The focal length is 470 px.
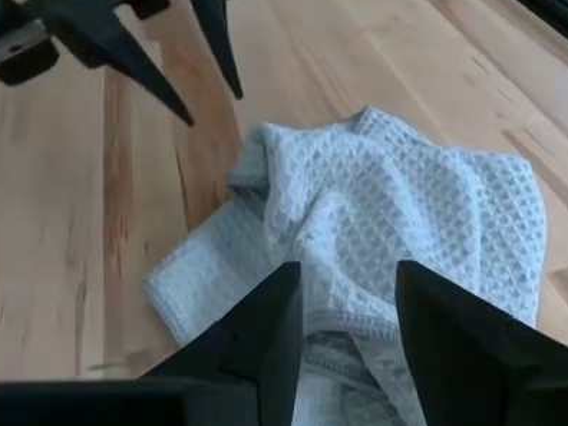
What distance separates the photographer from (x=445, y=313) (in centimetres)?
7.6

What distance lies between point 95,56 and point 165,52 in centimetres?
18.2

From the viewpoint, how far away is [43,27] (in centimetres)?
21.3

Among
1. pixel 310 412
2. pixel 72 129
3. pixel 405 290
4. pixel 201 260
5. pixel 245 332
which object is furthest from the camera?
pixel 72 129

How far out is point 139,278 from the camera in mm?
238

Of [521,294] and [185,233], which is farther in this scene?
[185,233]

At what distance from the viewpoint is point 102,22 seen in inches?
8.07

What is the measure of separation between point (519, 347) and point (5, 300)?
23.5cm

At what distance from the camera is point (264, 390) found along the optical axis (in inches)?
2.44

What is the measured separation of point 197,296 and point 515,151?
229 mm

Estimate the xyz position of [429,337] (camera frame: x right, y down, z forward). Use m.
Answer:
(0.026, 0.022, 0.083)

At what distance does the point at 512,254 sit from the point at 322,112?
0.169 meters

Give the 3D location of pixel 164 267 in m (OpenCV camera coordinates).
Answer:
(-0.059, 0.027, 0.238)

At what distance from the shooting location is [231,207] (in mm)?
253

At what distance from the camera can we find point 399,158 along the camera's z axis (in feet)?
0.809

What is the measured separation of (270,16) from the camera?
17.01 inches

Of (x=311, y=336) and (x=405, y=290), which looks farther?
(x=311, y=336)

